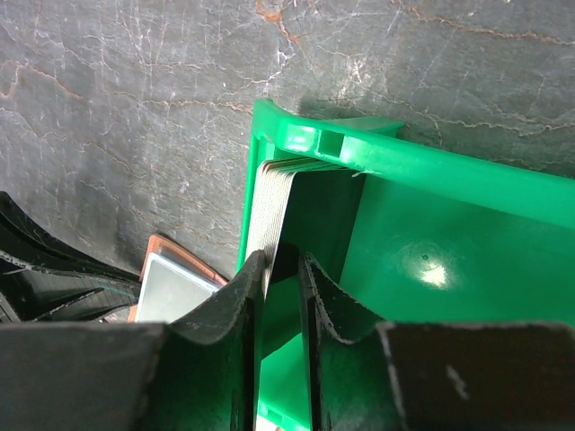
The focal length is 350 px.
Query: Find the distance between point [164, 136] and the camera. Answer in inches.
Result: It's 9.2 in away.
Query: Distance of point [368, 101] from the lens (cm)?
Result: Estimated at 16.8 cm.
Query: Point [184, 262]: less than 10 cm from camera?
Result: no
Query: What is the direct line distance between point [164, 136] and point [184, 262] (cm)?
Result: Around 9.0 cm.
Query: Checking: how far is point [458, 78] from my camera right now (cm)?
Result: Roughly 14.9 cm from the viewpoint.
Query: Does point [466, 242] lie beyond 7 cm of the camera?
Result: yes
